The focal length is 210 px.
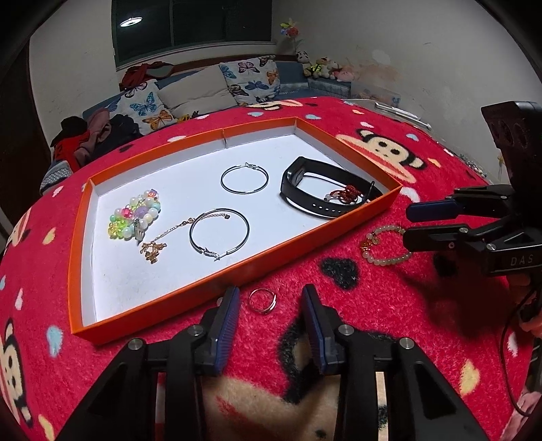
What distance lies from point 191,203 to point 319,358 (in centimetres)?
16.8

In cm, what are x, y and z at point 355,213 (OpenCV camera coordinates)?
(6.2, -1.7, 14.6)

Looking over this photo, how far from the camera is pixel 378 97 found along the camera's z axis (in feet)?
4.522

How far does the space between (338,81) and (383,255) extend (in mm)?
2184

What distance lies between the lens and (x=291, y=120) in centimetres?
27.3

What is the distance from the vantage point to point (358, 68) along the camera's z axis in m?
1.461

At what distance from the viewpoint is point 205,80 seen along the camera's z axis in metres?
1.264

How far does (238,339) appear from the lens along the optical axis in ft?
0.368

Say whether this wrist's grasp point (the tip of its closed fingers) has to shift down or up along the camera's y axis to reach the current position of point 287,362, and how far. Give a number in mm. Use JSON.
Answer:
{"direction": "down", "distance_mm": 38}

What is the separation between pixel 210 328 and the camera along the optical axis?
0.266ft

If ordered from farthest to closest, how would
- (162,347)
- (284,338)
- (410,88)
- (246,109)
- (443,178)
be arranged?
(410,88) > (246,109) > (443,178) > (284,338) > (162,347)

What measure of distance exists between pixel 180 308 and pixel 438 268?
0.214 meters

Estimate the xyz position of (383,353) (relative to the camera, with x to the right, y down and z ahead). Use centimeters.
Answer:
(4.4, 4.6, 6.3)

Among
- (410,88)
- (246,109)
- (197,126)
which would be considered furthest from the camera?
(410,88)

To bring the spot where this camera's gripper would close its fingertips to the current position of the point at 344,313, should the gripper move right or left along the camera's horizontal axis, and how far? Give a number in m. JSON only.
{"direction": "right", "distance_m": 0.048}

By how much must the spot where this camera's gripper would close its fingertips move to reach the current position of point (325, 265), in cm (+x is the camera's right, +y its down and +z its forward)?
(4.0, -1.3, 2.0)

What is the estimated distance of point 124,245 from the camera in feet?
0.486

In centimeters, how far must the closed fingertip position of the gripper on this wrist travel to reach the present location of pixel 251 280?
1.4

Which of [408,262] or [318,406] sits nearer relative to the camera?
[318,406]

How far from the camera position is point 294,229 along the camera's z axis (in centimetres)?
16.8

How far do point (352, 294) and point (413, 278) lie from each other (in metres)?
0.063

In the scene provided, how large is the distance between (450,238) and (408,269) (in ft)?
0.179

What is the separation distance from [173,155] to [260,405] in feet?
0.849

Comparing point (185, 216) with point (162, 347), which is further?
point (185, 216)

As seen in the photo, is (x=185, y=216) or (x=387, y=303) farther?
(x=185, y=216)

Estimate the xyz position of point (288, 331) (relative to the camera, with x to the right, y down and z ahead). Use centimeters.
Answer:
(1.0, 5.8, 11.7)

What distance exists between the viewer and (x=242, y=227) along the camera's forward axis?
0.167m
